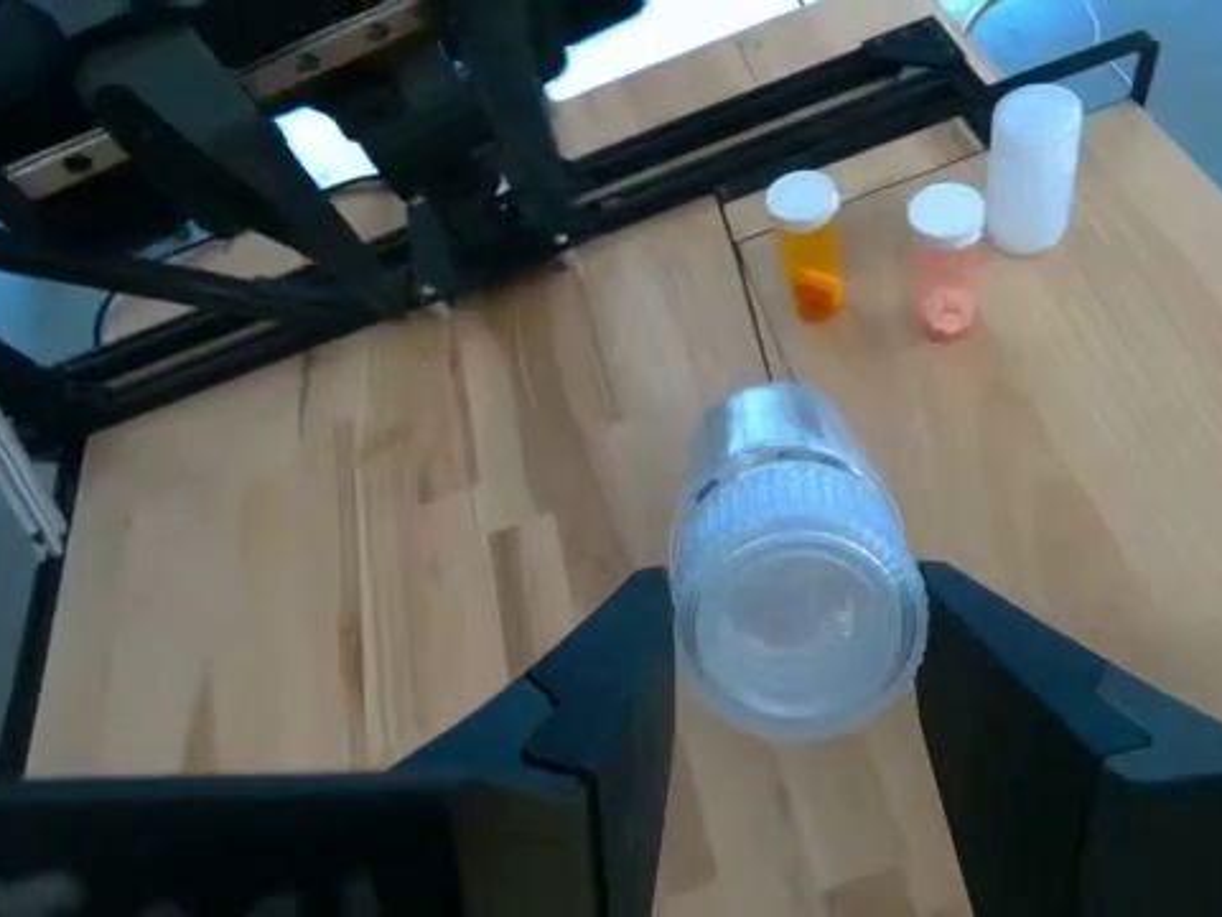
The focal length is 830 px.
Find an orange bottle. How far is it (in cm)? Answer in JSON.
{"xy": [800, 199], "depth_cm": 30.9}
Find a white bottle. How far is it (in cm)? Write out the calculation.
Position in the image: (1027, 179)
Edge pixels: (1025, 252), (1040, 84)
Apparent size = √((1040 − 1025)² + (252 − 84)²) = 169 px
True size ≈ 6.5 cm
Distance = focal length × true size ÷ apparent size = 830 × 6.5 ÷ 169 = 31.9 cm
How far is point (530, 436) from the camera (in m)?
0.544
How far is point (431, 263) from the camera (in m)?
0.608
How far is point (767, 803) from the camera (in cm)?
40.1
